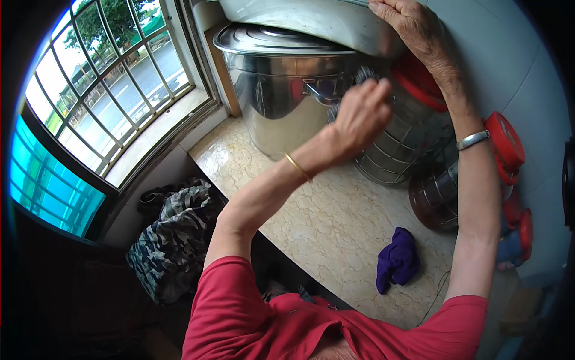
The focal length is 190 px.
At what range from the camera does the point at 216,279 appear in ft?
0.617

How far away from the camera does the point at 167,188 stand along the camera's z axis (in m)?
0.606

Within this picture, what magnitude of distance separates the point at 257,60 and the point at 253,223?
0.335 m

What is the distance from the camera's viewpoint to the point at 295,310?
25.0cm

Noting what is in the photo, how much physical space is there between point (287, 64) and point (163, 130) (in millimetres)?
620

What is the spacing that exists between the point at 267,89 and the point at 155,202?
567 millimetres

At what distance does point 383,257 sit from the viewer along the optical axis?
0.461 m

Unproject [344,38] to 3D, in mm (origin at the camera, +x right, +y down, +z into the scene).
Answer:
(83, -242, 231)

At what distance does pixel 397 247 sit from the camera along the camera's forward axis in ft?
1.430

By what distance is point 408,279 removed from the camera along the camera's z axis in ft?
1.301

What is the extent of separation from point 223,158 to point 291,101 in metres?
0.329

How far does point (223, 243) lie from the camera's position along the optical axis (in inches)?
9.03

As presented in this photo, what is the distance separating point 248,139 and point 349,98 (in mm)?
489

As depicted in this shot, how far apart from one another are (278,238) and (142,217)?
0.574m

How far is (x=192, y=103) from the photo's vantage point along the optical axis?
2.202ft

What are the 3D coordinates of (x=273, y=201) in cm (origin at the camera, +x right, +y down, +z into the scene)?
(-3.1, 2.5, 26.1)

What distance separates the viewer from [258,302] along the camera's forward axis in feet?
0.695

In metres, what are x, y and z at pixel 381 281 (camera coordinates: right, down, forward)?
(0.244, 0.276, 0.432)
